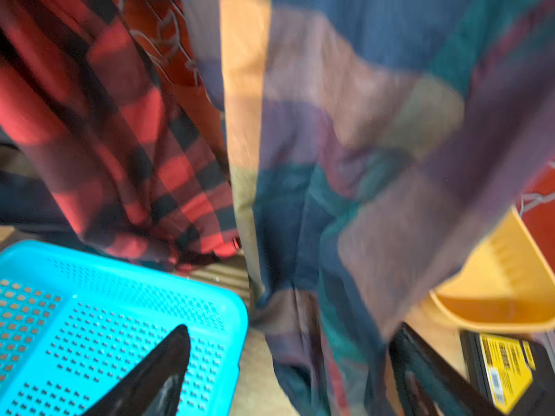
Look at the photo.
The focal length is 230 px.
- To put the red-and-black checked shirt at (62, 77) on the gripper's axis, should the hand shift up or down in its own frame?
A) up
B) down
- A) up
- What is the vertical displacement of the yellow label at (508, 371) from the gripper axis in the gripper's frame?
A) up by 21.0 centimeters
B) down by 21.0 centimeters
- B) down by 21.0 centimeters
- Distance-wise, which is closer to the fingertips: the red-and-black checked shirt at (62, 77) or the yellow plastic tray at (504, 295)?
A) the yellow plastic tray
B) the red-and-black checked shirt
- B) the red-and-black checked shirt
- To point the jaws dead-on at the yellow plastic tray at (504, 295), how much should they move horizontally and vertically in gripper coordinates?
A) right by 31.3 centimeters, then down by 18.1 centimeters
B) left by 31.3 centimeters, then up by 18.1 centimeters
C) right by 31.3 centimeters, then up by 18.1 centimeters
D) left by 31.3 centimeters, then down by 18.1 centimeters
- A) right by 31.3 centimeters, then down by 18.1 centimeters
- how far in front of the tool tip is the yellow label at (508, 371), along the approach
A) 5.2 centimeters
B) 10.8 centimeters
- B) 10.8 centimeters
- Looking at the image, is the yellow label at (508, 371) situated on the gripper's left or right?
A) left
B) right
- B) right
